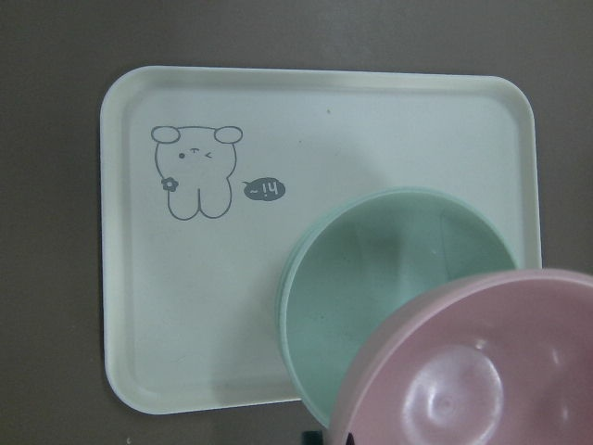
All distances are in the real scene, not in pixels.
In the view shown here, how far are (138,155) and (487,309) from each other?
22.4cm

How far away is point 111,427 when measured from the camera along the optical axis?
27.2 centimetres

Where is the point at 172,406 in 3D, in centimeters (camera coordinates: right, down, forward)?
(-8.0, 11.7, 27.8)

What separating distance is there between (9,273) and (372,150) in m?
0.249

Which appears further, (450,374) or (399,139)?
(399,139)

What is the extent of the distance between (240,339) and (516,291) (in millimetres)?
178

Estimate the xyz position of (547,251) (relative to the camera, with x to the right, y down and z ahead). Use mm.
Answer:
(193, 21, 332)

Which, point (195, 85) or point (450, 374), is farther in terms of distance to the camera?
point (195, 85)

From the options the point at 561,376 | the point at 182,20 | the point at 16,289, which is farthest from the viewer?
the point at 182,20

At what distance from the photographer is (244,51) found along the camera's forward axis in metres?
0.296

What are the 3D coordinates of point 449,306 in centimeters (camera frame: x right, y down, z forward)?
(6.3, 3.3, 17.7)

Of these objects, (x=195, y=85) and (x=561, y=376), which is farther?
(x=195, y=85)

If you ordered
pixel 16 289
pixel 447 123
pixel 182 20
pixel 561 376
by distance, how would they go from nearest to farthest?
pixel 561 376 < pixel 16 289 < pixel 182 20 < pixel 447 123

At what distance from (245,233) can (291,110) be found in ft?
0.298

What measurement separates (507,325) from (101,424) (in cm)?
24.5

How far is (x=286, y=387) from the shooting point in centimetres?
29.3

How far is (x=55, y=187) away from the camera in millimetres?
272

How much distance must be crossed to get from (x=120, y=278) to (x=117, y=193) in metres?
0.054

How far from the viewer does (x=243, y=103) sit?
294mm

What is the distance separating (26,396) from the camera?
0.867 ft

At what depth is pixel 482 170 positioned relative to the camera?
0.324 meters

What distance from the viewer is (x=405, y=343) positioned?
0.603 feet

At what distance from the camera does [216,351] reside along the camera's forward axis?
28.5 centimetres
